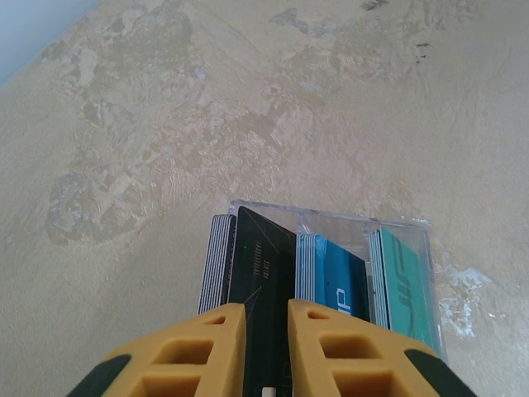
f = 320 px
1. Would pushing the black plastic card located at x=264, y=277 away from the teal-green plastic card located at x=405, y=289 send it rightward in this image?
No
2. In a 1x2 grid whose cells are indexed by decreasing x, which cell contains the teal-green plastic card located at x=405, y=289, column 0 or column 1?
Column 0
